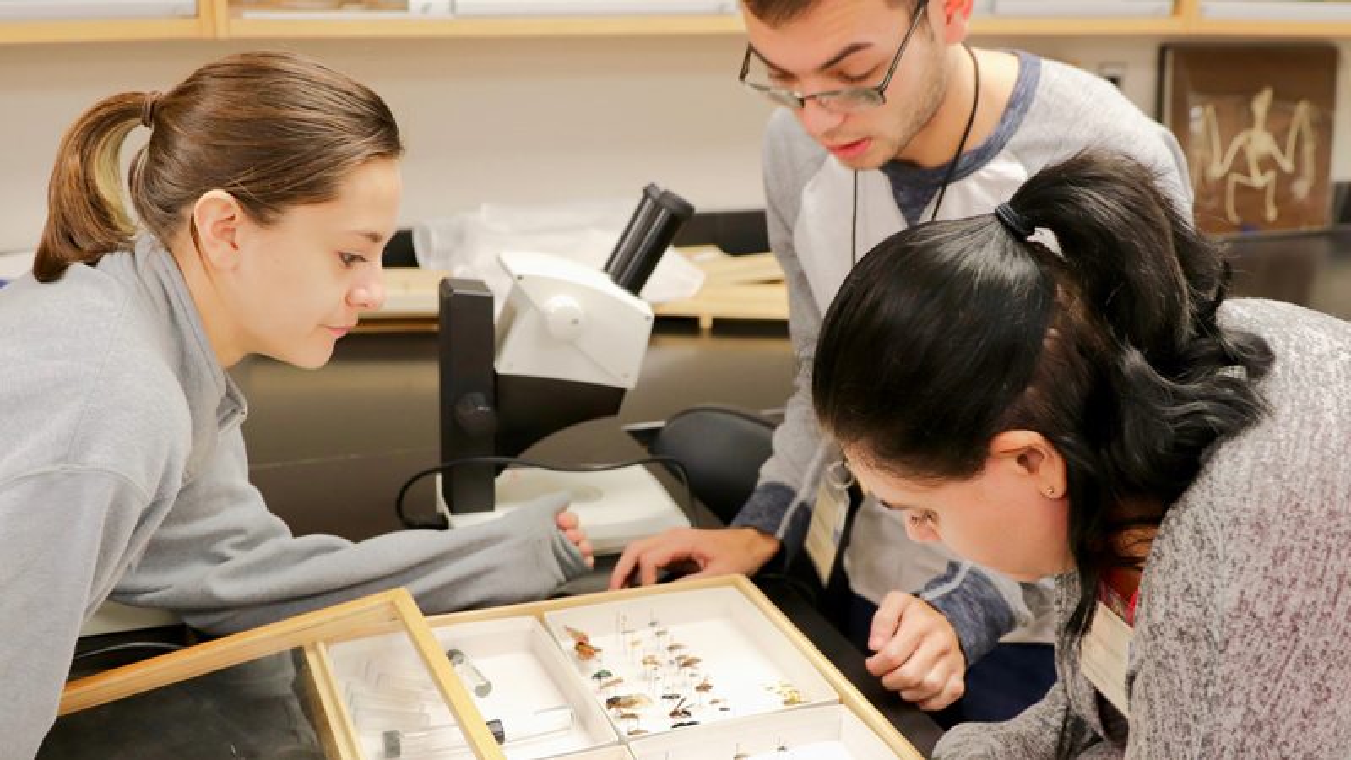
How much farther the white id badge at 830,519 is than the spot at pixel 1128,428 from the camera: 50 centimetres.
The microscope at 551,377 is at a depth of 178 centimetres.
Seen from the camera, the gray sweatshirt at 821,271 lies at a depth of 185 centimetres.
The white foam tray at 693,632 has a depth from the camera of 163 centimetres.
